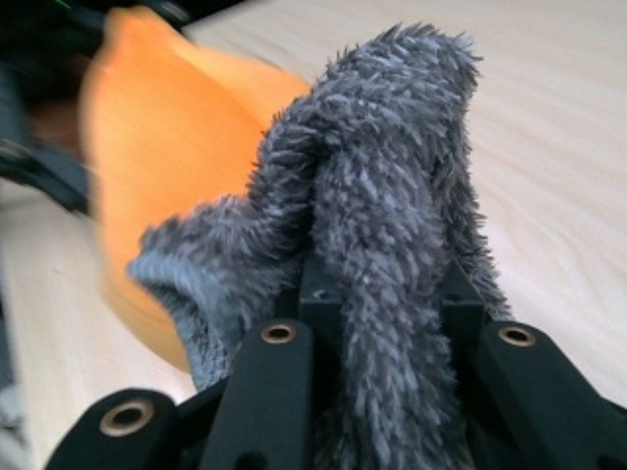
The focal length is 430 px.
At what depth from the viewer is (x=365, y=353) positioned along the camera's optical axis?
0.227ft

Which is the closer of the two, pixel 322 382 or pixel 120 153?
pixel 322 382

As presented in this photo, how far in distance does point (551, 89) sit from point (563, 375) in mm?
306

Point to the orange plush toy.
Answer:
(171, 126)

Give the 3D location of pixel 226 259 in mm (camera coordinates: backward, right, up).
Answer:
(-91, -18, -5)

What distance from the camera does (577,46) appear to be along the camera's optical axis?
0.335 m

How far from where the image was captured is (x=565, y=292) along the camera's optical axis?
0.619 ft

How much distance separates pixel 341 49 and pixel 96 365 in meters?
0.340

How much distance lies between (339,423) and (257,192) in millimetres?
47

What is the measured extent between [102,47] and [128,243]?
0.124 metres

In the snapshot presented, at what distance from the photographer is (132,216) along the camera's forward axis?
13.2 centimetres

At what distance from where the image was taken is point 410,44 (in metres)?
0.085

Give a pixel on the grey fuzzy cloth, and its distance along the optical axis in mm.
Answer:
(377,185), 76 mm

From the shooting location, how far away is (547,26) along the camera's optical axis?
36.7 cm

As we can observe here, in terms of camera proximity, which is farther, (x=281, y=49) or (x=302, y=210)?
(x=281, y=49)

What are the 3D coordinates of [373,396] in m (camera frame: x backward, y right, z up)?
(-0.067, 0.010, -0.026)

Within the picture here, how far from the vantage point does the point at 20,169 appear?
6.34 inches

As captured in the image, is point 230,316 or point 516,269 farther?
point 516,269

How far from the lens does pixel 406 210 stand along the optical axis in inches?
2.94
